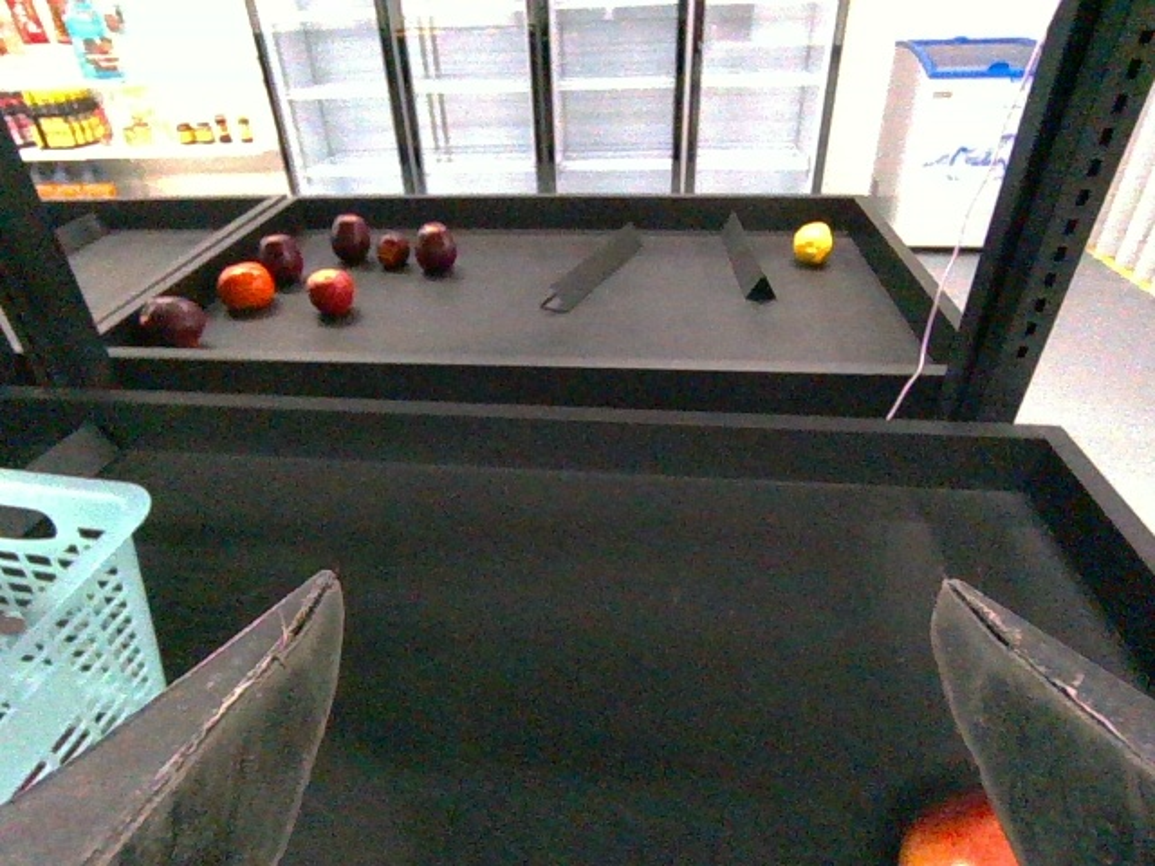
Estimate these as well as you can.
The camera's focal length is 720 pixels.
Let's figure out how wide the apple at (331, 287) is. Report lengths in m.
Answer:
0.066
